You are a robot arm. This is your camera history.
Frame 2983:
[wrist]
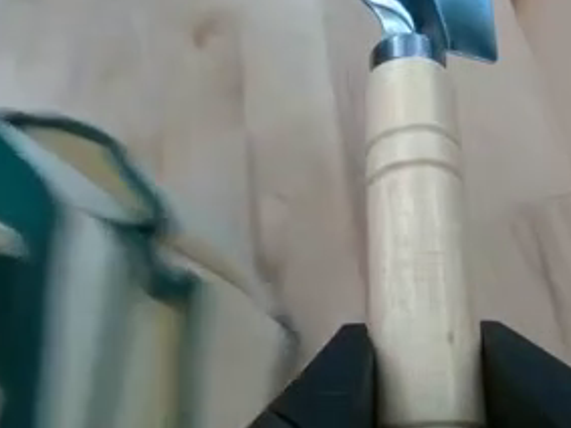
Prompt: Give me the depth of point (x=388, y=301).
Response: 9.3 cm

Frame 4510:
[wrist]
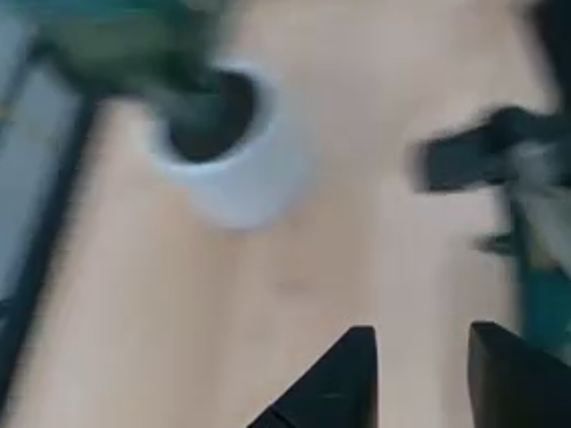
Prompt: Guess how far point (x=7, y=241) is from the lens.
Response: 178.1 cm

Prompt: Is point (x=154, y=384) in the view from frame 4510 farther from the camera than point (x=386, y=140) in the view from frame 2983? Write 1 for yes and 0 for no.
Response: 1

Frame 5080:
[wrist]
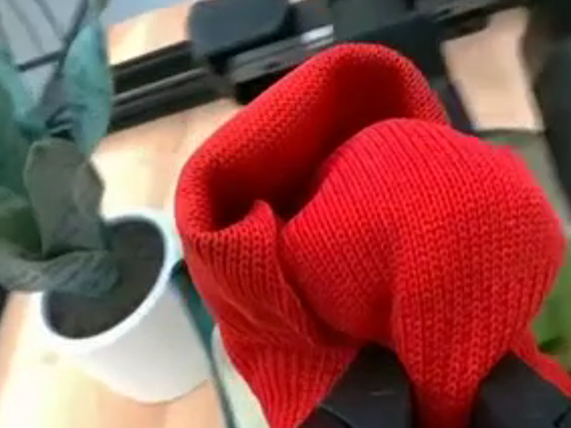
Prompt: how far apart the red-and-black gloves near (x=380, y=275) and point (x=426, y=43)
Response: 12.1 cm

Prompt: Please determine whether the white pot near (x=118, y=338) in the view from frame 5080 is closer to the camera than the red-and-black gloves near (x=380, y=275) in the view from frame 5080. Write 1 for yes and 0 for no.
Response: 0

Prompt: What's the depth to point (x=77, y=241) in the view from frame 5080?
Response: 32.5 cm

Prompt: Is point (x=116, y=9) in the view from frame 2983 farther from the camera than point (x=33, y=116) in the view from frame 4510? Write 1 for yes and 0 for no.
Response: 0

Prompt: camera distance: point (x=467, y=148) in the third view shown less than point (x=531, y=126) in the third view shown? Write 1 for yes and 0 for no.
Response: 1

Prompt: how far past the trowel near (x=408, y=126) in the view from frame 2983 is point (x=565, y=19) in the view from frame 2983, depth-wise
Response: 18.9 cm

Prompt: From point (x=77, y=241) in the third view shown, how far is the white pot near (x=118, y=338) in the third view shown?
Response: 5.5 cm

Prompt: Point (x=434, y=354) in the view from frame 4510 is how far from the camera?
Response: 38.1 cm

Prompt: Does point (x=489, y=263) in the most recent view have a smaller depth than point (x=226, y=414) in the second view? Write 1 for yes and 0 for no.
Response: 1

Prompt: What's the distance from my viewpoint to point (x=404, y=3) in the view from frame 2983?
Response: 12.0 cm

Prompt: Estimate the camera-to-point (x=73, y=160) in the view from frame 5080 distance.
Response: 28.9 cm

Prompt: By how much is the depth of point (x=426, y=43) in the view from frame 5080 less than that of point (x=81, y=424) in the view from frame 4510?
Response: 24.9 cm

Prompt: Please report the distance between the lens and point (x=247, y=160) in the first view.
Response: 32.6 cm

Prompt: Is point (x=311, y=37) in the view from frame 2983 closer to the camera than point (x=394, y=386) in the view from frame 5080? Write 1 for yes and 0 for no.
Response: 0

